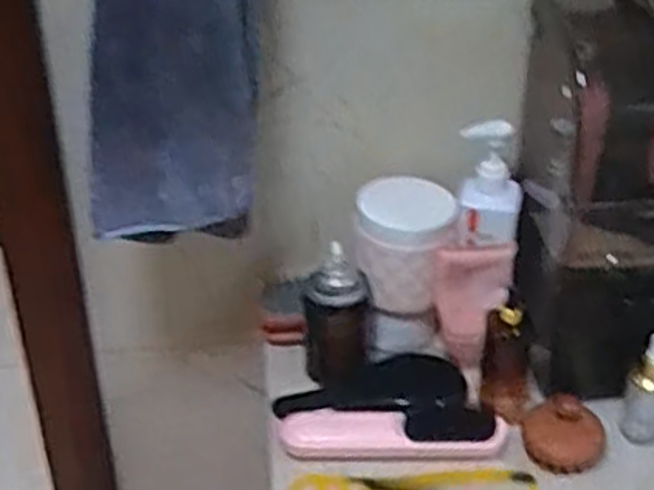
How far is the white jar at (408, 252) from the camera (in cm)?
87.0
